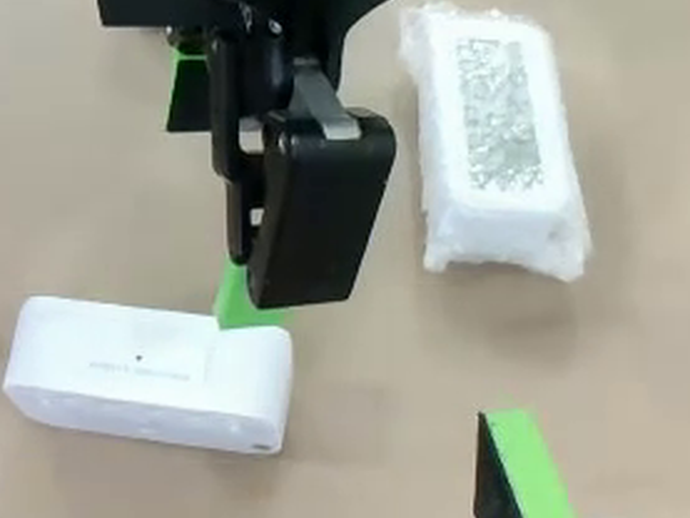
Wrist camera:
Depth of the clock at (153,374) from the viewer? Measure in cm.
The clock at (153,374) sits about 40.5 cm away.
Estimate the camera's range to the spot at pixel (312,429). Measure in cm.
Roughly 47.2 cm from the viewpoint.
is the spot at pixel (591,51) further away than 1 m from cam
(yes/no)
No.
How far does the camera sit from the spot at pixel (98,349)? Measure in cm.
Roughly 40.8 cm from the viewpoint.
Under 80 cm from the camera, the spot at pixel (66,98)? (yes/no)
Yes.
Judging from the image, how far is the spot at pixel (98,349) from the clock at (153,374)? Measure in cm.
Best guess: 2.9 cm.
